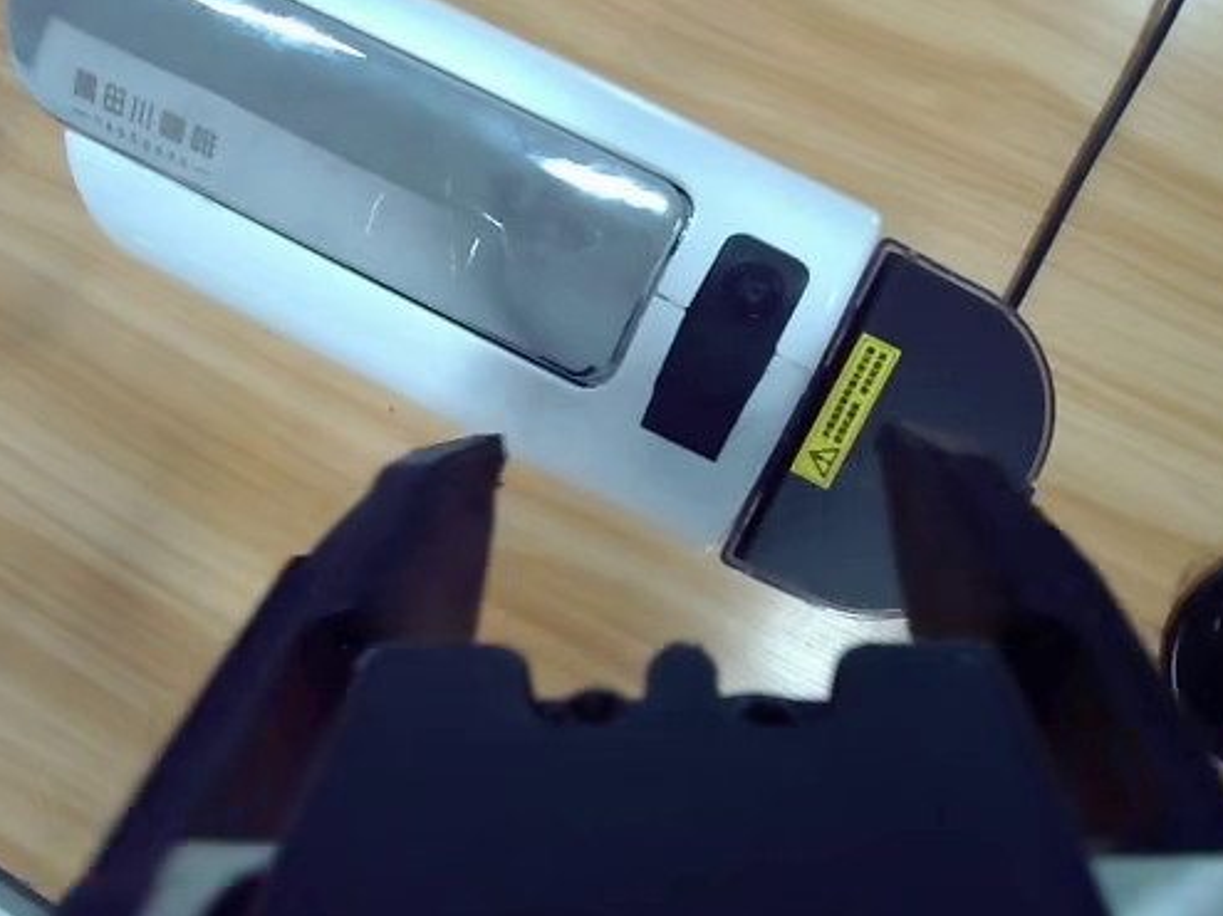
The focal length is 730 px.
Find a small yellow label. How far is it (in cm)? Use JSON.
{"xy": [875, 357], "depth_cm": 21.1}
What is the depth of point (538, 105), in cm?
16.9
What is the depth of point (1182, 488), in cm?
36.9
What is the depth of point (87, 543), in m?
0.408
